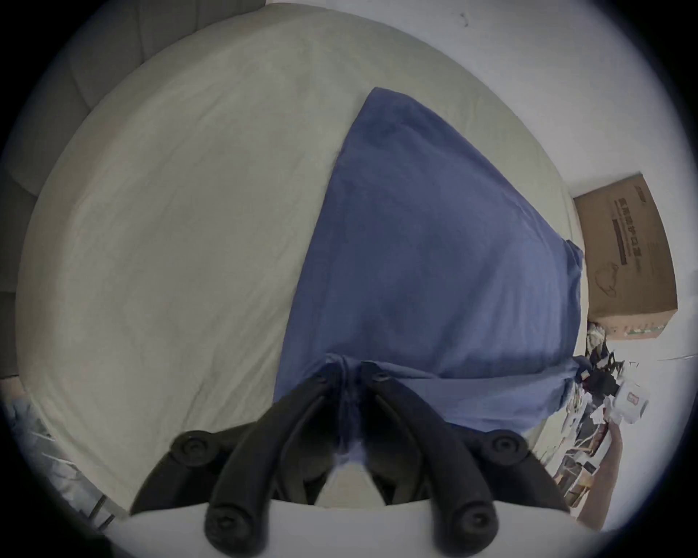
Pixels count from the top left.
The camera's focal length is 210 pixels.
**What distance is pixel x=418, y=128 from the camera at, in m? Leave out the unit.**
0.179

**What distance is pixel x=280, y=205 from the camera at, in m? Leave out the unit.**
0.137

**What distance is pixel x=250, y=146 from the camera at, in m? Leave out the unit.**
0.129

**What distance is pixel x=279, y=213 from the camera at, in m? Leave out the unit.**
0.137

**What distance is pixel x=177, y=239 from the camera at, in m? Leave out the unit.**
0.109

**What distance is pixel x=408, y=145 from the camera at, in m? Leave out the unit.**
0.173

